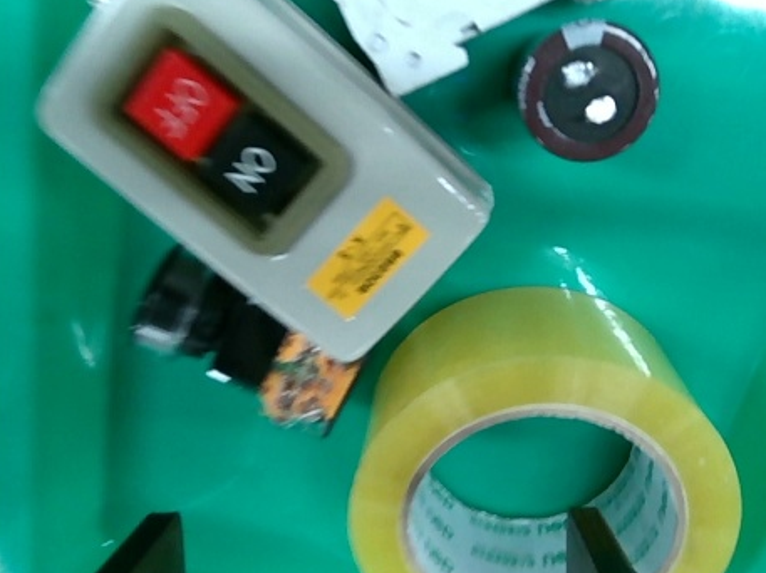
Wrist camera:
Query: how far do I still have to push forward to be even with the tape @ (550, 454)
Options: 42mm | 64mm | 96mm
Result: 64mm
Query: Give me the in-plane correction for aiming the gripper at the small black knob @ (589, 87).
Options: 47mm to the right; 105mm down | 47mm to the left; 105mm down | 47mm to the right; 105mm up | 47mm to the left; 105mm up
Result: 47mm to the right; 105mm up
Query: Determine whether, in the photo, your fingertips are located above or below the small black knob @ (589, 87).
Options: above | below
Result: below
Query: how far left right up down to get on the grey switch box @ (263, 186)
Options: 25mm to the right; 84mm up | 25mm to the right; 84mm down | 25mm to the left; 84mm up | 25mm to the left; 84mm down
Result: 25mm to the left; 84mm up
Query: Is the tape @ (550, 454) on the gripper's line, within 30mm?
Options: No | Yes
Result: No
